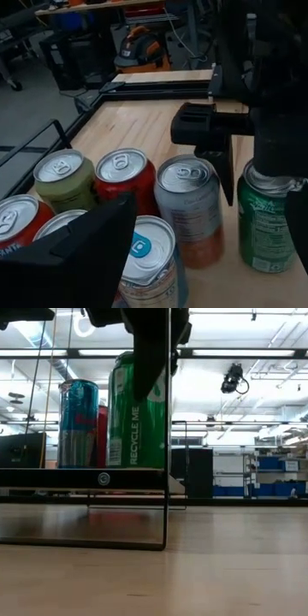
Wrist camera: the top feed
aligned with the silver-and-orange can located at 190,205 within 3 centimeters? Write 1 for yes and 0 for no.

0

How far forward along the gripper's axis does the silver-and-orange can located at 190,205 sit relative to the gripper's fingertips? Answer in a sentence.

Along the gripper's pointing direction, the silver-and-orange can located at 190,205 lies ahead of the fingertips by 133 millimeters.

